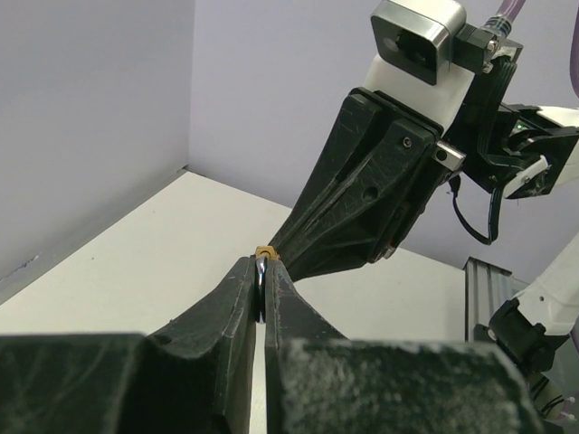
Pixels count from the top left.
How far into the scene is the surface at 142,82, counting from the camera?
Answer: Roughly 778 millimetres.
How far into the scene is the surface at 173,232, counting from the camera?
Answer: Roughly 792 millimetres.
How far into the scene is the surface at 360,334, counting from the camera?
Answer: Roughly 669 millimetres.
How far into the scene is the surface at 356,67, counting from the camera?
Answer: Roughly 792 millimetres.
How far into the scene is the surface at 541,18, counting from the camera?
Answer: Roughly 668 millimetres.
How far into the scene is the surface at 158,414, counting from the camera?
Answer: Roughly 39 millimetres.
